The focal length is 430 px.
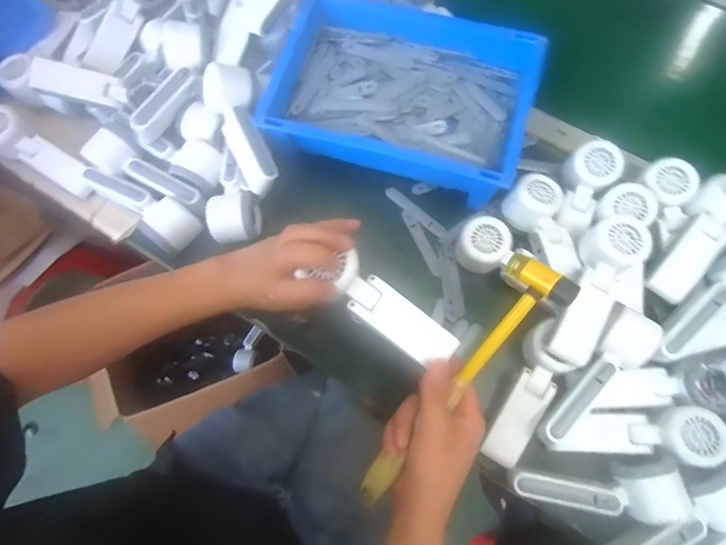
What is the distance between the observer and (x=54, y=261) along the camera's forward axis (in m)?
0.847

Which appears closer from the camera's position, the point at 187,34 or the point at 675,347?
the point at 675,347

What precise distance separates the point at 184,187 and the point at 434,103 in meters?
0.329

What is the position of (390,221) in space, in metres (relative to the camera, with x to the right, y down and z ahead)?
(0.035, -0.064, 0.538)

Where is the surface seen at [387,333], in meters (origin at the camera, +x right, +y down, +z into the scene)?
(0.022, 0.056, 0.385)

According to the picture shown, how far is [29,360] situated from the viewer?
36.9cm

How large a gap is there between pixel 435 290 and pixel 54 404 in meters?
1.207

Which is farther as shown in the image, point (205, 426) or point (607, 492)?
point (205, 426)

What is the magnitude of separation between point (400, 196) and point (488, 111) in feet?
0.500

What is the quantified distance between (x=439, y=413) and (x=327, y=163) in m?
0.321

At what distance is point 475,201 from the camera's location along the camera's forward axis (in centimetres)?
52.3

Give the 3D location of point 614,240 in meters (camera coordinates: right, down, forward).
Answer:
(0.260, -0.032, 0.435)

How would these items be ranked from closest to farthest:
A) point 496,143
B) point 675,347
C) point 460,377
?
1. point 460,377
2. point 675,347
3. point 496,143

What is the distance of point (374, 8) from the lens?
55.1 centimetres

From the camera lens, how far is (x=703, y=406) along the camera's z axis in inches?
16.69

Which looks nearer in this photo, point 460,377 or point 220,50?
point 460,377

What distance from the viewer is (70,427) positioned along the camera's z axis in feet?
3.937

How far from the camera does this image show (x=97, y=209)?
562 millimetres

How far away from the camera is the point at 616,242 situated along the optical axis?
435mm

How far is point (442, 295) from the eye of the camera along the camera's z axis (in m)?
0.511

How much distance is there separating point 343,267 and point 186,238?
276 mm

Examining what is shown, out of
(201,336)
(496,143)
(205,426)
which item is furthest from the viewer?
(201,336)

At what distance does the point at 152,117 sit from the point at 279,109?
14.8 cm
